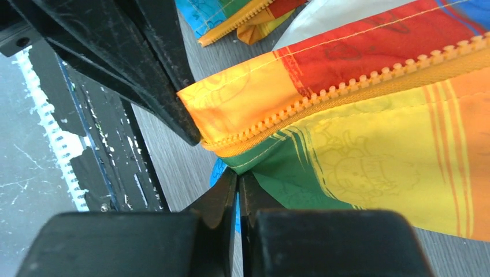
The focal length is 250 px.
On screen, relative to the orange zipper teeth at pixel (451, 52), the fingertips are lower.
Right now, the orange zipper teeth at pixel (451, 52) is 11.0cm from the gripper tips.
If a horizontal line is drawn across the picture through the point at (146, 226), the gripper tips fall above it.
